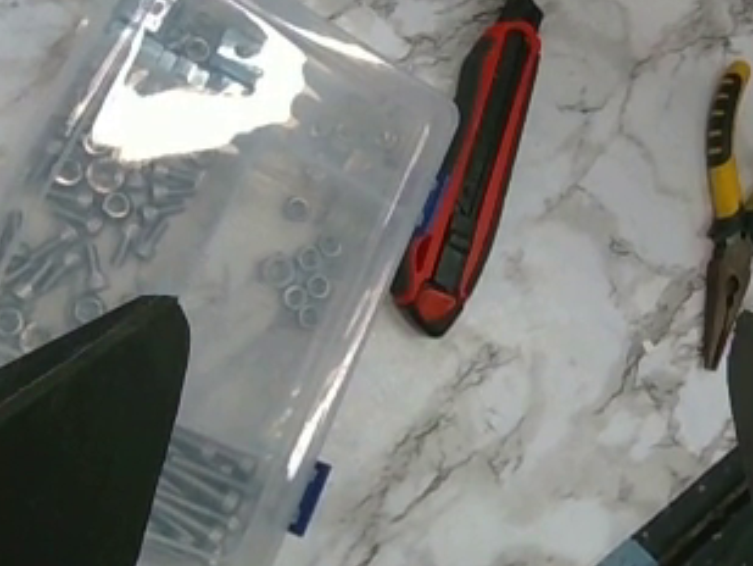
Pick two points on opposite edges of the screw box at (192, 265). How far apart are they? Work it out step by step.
Physical size ~ 14.5 cm
Edge pixels: (15, 159), (351, 362)
Size in the image = sqrt((351 - 15)**2 + (362 - 159)**2) = 393 px
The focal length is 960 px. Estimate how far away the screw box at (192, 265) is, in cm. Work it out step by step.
Depth = focal length * physical size / size in the image = 960 * 14.5 / 393 = 35.4 cm
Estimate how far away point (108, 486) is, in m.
0.12
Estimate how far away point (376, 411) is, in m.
0.40
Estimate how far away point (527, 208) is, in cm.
44.4
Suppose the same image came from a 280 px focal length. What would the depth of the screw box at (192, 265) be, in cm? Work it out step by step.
Depth = focal length * physical size / size in the image = 280 * 14.5 / 393 = 10.3 cm
